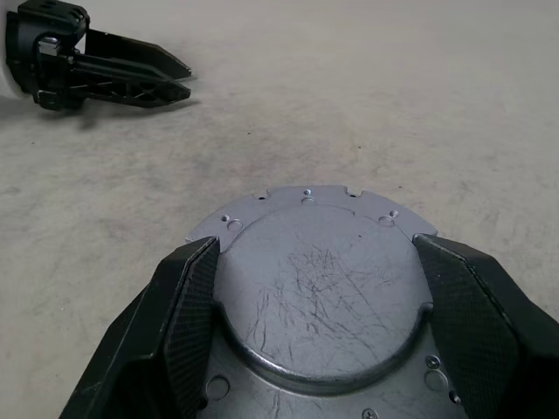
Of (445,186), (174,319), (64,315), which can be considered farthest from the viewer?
(445,186)

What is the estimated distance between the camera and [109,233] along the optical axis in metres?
0.146

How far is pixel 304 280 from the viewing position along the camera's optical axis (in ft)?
0.314

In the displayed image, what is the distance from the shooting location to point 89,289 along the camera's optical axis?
0.408ft

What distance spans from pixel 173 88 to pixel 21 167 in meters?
0.097

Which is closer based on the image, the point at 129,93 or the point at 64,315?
the point at 64,315

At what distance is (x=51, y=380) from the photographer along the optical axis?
3.98 inches

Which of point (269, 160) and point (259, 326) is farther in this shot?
point (269, 160)

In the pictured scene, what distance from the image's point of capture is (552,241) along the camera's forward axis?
0.469 ft

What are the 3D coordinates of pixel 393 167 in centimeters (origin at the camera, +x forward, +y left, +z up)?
(18.0, -6.2, 2.2)

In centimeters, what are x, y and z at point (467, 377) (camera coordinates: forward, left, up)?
(7.0, -4.0, -3.5)

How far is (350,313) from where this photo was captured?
0.088 m

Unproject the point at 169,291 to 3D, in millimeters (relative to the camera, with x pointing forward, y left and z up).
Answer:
(69, 21, -16)

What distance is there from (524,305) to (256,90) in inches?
8.53

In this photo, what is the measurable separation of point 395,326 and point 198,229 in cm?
6.7

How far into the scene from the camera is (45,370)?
0.103 metres

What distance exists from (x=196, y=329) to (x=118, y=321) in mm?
17

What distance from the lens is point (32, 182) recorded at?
0.574ft

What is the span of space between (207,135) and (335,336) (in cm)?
15.2

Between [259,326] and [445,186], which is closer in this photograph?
[259,326]

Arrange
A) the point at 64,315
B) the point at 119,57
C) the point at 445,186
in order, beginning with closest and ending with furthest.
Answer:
1. the point at 64,315
2. the point at 445,186
3. the point at 119,57

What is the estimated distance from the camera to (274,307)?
90mm

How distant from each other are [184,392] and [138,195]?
0.381ft
